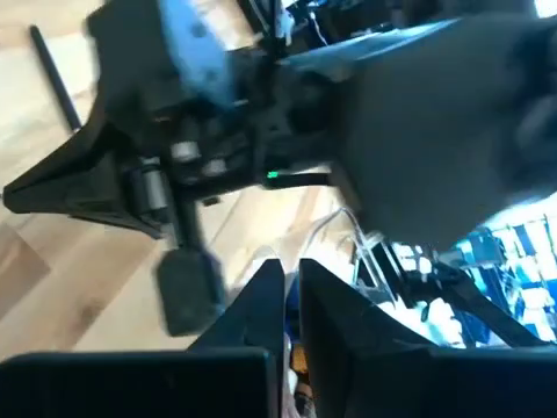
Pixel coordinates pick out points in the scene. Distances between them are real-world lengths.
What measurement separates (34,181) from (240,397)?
191 mm

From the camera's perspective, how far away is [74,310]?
233mm

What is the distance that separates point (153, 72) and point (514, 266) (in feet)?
17.044

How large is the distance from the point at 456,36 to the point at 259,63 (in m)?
0.093

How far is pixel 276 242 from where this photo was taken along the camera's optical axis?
48.5cm

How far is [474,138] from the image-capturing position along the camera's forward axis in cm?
10.9

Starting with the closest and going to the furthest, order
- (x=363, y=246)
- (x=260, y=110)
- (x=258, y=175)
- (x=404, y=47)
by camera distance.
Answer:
(x=404, y=47), (x=260, y=110), (x=258, y=175), (x=363, y=246)

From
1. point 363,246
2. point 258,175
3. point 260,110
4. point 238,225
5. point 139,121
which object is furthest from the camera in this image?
point 363,246

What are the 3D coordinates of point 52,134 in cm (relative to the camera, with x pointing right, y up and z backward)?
(-16.3, 5.4, -26.0)

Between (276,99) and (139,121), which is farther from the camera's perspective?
(276,99)

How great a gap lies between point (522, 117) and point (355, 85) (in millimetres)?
48

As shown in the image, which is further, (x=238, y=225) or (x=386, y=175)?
(x=238, y=225)

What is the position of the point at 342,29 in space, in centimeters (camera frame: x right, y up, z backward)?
(9.8, 27.6, -58.6)

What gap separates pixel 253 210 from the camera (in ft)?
1.515

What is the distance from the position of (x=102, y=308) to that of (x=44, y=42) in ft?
0.670

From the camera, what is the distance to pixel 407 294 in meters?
0.893

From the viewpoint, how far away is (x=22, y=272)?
213 millimetres

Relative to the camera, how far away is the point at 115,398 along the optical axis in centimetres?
3.7

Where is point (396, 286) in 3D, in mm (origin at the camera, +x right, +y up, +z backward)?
(272, -180, -890)

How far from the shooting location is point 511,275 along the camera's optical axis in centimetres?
449.2

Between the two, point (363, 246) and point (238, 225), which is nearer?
point (238, 225)

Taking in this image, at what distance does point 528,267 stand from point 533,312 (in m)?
0.537

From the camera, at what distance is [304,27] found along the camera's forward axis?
2.142ft
